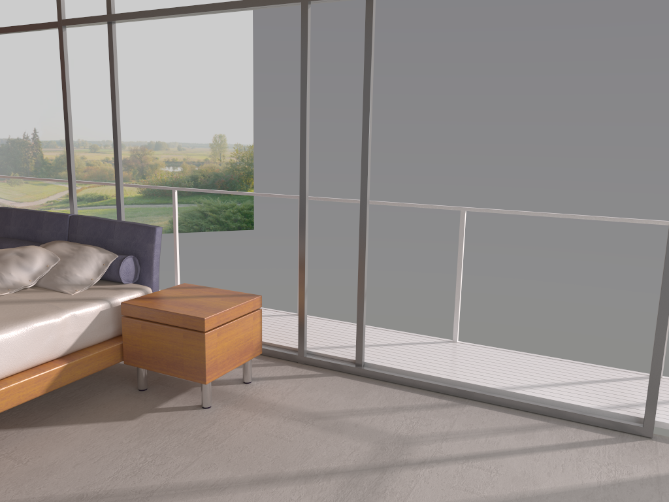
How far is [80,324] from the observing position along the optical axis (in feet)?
10.8

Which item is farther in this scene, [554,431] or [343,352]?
[343,352]

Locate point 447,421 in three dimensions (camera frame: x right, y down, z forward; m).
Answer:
(0.63, 0.95, 3.25)

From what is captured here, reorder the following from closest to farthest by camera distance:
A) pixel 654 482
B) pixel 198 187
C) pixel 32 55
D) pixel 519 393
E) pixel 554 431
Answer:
pixel 654 482 < pixel 554 431 < pixel 519 393 < pixel 32 55 < pixel 198 187

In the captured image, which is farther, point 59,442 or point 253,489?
point 59,442

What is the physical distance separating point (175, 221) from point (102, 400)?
2.25 meters

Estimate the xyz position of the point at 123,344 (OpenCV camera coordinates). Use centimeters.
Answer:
(-127, 56, 348)

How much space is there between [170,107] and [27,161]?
560 cm

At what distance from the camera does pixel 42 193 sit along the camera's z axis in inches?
853

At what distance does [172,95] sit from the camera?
2290 centimetres

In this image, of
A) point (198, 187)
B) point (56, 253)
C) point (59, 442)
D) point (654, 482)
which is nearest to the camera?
point (654, 482)

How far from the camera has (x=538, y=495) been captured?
8.45 feet

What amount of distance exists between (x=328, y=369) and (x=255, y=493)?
1457mm

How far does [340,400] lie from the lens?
11.4 feet

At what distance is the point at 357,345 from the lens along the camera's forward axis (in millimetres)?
3850

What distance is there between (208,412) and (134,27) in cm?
2194

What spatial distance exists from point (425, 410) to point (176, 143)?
2171 centimetres

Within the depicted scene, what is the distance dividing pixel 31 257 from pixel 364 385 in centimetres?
231

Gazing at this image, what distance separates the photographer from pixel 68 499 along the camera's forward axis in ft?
8.13

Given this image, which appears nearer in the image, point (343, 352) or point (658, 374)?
point (658, 374)

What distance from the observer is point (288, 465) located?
277cm

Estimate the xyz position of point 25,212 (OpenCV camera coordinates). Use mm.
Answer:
(-2378, -294, 4463)

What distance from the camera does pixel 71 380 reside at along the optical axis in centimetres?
321
